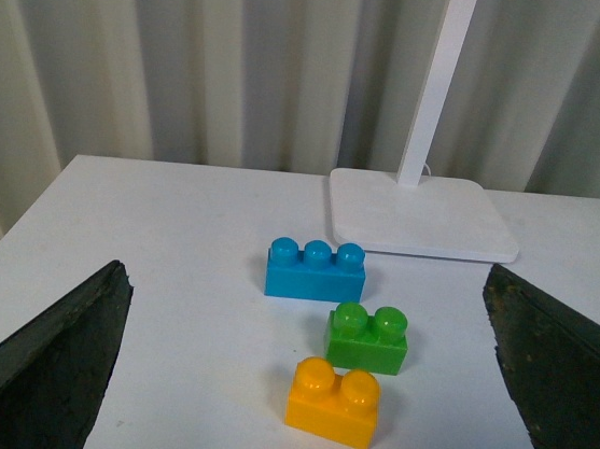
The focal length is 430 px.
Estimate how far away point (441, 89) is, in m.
0.51
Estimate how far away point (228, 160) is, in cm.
70.9
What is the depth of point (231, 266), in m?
0.48
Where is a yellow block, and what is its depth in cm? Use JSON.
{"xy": [335, 402], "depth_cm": 29.9}
